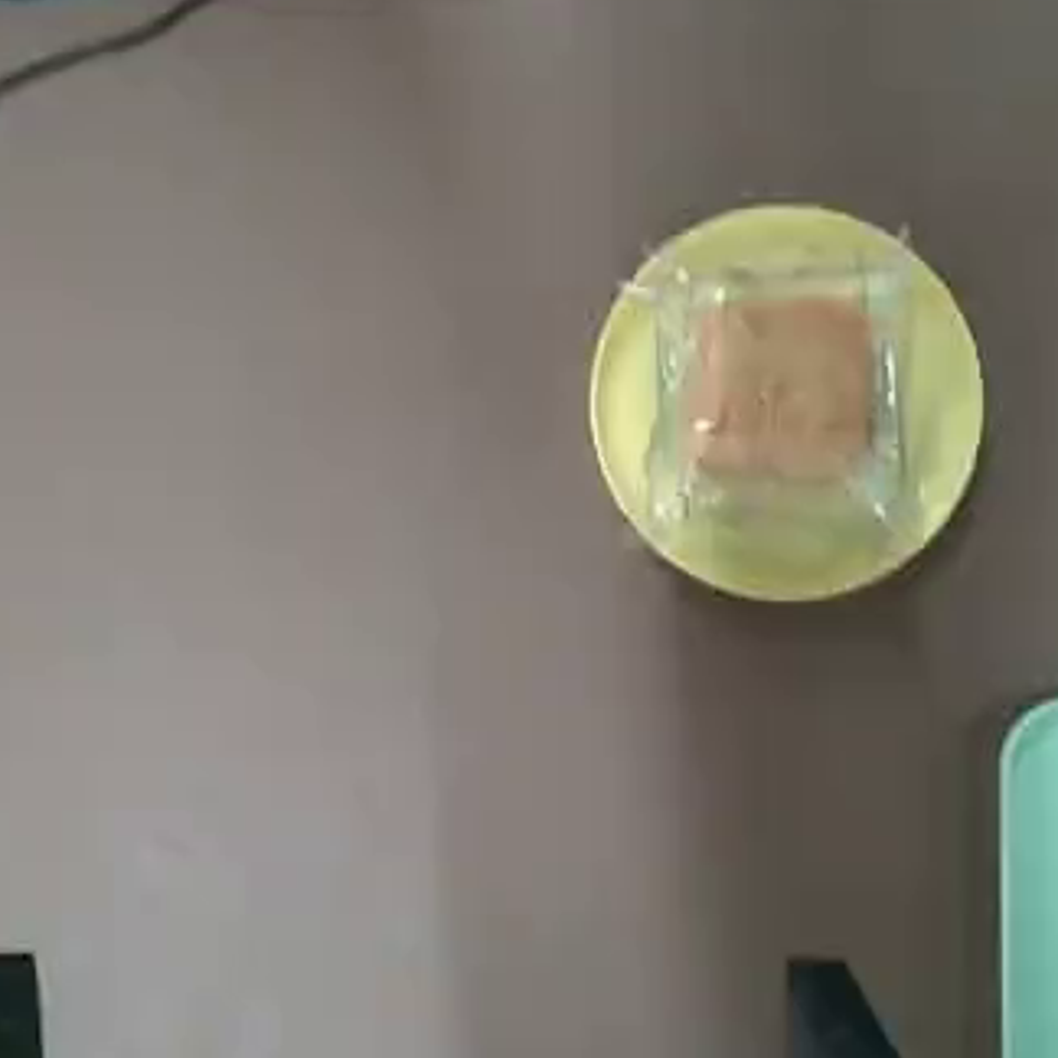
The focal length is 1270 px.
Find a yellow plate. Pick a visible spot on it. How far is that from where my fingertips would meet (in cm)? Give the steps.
Where the fingertips would meet: at (418, 977), depth ≈ 15.6 cm
Yellow plate: at (942, 393), depth ≈ 60.5 cm
Ahead = object depth − fingertip depth = 60.5 − 15.6 = 44.9 cm
Right of the fingertips ≈ 22.7 cm
Down from the fingertips ≈ -13.4 cm
Total distance = √(ahead² + right² + down²) = √(44.9² + 22.7² + (-13.4)²) = 52.1 cm
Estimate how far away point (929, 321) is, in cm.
60.4
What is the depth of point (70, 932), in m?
0.613
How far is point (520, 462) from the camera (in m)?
0.616
